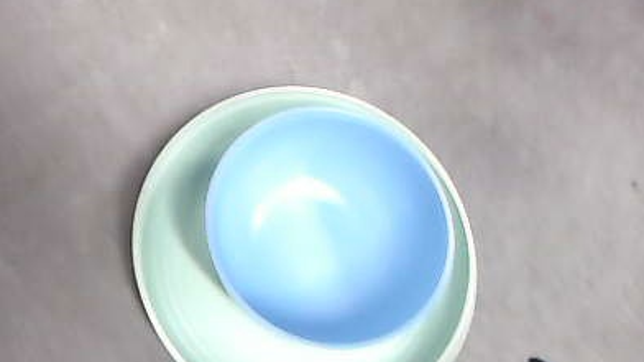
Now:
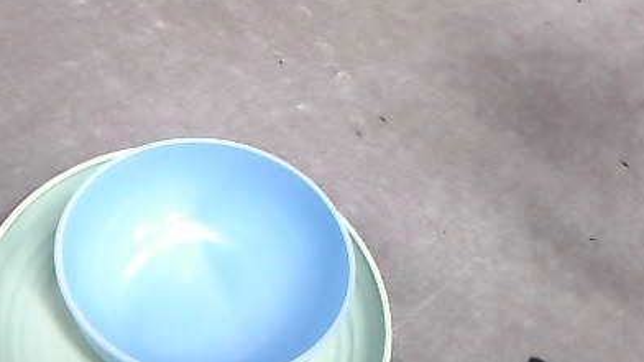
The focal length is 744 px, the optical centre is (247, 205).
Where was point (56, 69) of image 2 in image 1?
[58, 102]
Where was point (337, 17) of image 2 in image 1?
[354, 1]
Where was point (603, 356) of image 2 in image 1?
out of view
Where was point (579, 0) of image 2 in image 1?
out of view
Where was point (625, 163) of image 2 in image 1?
[637, 181]
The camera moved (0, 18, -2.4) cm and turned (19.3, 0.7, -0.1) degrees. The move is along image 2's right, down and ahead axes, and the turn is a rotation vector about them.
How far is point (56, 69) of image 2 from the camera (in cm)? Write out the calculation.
Match in image 1: (58, 102)
Lens distortion: small
Corrected for the turn = (58, 102) rotated by (-19.3, -0.7, 0.1) degrees = (46, 355)
Disparity in y = 355 - 69 = 286 px
Pixels from centre = 355 - 205 = 150 px
Depth = (focal length · move down - pixels from centre · move ahead) / disparity = (744 · 18 - 150 · (-2.4)) / 286 = (13392 - (-360)) / 286 = 13752 / 286 = 48.1 cm
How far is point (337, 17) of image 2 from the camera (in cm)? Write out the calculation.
Match in image 1: (354, 1)
Lens distortion: small
Corrected for the turn = (354, 1) rotated by (-19.3, -0.7, 0.1) degrees = (341, 257)
Disparity in y = 257 - 17 = 240 px
Pixels from centre = 257 - 205 = 52 px
Depth = (focal length · move down - pixels from centre · move ahead) / disparity = (744 · 18 - 52 · (-2.4)) / 240 = (13392 - (-124.8)) / 240 = 13516.8 / 240 = 56.3 cm
